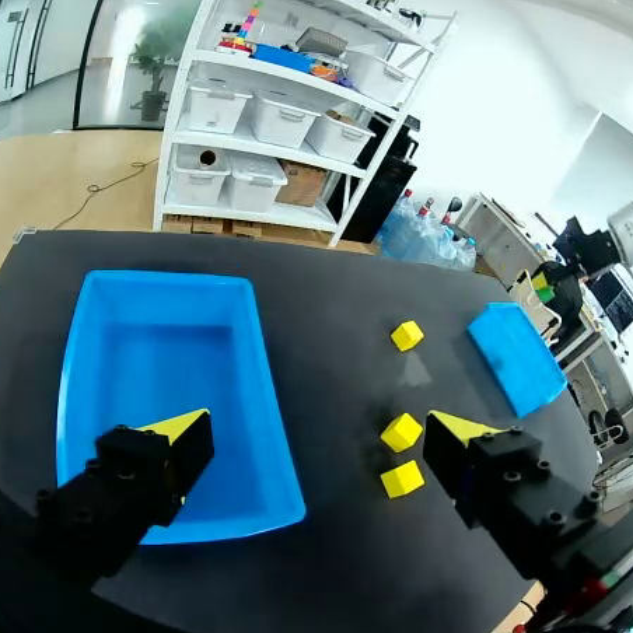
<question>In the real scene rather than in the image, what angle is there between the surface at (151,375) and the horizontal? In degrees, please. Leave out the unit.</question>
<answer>0</answer>
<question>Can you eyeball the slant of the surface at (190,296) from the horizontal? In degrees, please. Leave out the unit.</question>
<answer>87</answer>
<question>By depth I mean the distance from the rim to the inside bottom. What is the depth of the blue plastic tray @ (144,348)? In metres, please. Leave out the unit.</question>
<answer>0.065</answer>
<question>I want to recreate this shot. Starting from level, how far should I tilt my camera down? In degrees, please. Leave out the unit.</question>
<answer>44</answer>
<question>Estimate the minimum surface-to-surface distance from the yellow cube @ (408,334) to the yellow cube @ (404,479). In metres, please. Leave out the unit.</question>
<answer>0.180</answer>
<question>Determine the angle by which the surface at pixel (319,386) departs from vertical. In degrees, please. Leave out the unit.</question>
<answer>90</answer>
